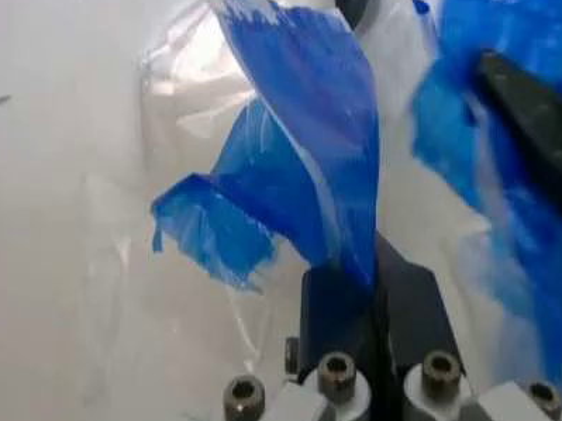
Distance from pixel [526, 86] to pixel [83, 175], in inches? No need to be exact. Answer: 12
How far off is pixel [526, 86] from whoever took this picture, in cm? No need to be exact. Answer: 14
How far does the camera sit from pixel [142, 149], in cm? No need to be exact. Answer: 36
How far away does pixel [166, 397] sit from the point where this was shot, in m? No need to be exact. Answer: 0.40
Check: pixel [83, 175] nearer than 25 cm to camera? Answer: No
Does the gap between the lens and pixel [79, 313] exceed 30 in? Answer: No
